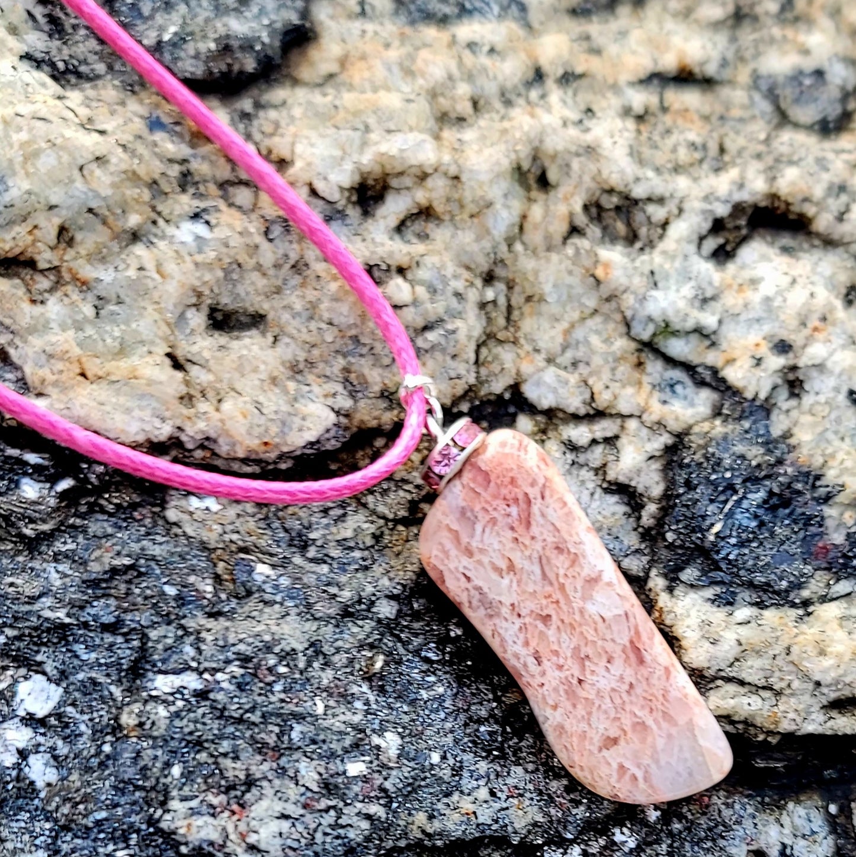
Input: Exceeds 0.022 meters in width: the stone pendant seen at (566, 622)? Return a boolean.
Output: false
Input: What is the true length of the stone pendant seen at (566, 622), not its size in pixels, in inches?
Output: 1.3 inches
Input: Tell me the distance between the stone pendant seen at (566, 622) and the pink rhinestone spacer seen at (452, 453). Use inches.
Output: 0.6 inches
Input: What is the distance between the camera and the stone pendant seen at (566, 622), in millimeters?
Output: 102 millimeters
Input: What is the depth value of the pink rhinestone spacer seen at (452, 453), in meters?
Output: 0.102 meters
